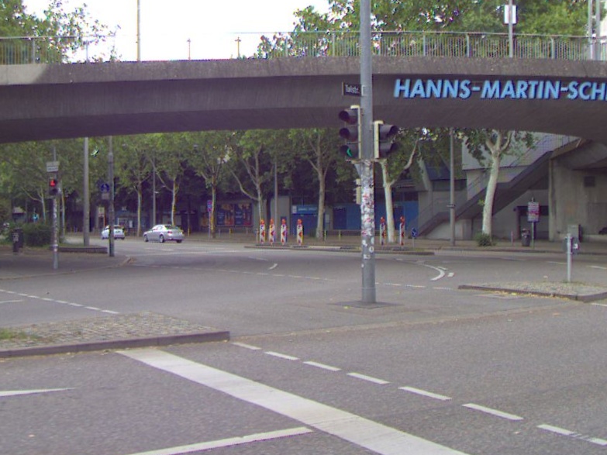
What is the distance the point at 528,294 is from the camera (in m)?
14.2

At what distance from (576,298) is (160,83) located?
13.8 meters

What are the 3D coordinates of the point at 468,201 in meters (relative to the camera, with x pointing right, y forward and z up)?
(12.60, 62.87, 1.95)

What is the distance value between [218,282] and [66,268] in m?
7.22

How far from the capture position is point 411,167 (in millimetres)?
61991

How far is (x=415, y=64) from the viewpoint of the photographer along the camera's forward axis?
2561 centimetres

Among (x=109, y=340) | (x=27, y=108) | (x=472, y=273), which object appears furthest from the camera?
(x=27, y=108)

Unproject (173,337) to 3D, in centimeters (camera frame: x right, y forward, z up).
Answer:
(-150, 865, -122)

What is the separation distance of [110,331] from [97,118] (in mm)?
18639

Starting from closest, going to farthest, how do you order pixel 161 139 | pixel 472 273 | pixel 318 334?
1. pixel 318 334
2. pixel 472 273
3. pixel 161 139

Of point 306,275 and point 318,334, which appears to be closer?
point 318,334

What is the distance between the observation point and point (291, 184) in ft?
239

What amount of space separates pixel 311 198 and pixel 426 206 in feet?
35.5

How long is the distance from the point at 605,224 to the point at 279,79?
3606 cm

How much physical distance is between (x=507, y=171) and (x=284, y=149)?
18034mm

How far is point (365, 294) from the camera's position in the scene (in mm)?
12797

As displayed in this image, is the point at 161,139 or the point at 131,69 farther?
the point at 161,139

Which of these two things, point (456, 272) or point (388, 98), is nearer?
point (456, 272)

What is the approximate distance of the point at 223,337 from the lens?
8832 mm

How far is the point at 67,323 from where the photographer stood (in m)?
8.65

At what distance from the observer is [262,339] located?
28.9 ft

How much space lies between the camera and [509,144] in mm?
52445

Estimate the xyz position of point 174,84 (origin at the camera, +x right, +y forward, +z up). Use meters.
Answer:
(-4.04, 23.41, 4.30)
